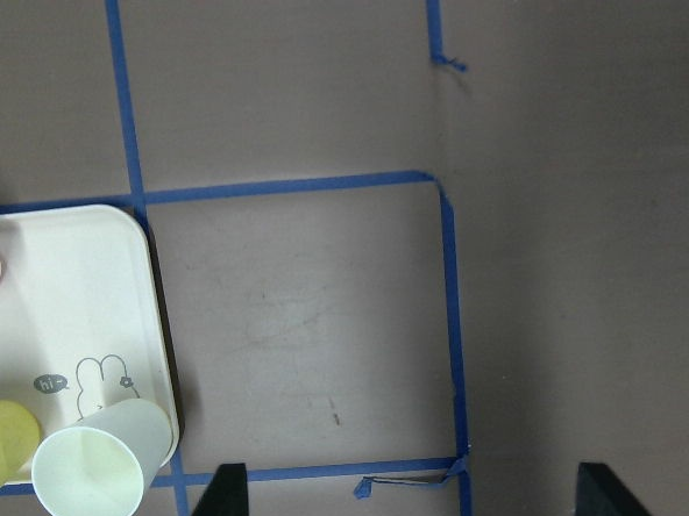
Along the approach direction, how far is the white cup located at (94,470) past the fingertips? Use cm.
25 cm from the fingertips.
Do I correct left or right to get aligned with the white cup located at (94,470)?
I'm going with left.
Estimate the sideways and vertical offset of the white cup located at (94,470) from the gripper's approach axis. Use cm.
Go 23 cm to the left and 12 cm down.
